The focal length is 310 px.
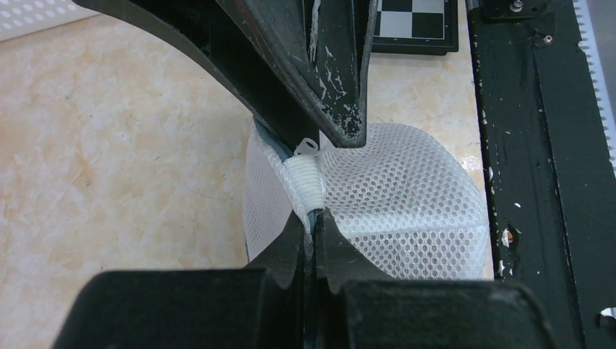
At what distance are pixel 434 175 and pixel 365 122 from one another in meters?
0.07

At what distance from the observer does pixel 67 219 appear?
351 millimetres

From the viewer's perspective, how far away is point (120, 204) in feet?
1.15

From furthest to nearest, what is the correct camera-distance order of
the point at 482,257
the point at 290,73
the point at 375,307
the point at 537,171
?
the point at 537,171, the point at 482,257, the point at 290,73, the point at 375,307

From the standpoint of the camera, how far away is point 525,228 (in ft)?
0.99

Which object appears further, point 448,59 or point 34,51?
point 34,51

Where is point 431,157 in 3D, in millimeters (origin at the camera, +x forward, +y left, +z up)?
(182, -68, 10)

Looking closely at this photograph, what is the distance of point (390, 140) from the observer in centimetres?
19.7

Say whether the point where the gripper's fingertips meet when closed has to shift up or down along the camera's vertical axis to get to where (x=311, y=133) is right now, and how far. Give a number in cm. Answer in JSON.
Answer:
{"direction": "up", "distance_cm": 3.9}

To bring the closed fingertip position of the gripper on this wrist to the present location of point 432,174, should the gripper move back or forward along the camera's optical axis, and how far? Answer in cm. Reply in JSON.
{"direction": "forward", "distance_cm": 2.5}

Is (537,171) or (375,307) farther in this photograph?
(537,171)

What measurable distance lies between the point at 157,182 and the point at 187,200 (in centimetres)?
4.3

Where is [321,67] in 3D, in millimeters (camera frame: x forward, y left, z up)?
(110, -3, 37)

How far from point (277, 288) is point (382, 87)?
0.35 metres

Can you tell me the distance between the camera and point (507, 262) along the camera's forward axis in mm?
297

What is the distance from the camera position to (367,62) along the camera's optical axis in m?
0.12

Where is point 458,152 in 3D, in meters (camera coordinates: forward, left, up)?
(0.333, -0.155, 0.024)

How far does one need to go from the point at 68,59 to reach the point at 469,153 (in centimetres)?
51.8

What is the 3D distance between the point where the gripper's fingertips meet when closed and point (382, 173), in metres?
0.05

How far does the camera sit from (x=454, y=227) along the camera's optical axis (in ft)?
0.52

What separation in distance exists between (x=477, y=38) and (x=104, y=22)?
48.9 cm

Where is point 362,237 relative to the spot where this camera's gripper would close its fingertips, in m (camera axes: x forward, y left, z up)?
(0.009, -0.025, -0.012)

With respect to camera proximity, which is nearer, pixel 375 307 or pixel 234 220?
pixel 375 307

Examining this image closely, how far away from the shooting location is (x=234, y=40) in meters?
0.13

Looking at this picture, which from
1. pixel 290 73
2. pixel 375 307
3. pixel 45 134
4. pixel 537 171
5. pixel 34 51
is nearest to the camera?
pixel 375 307

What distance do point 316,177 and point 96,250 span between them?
0.33 m

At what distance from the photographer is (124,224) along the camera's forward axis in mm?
343
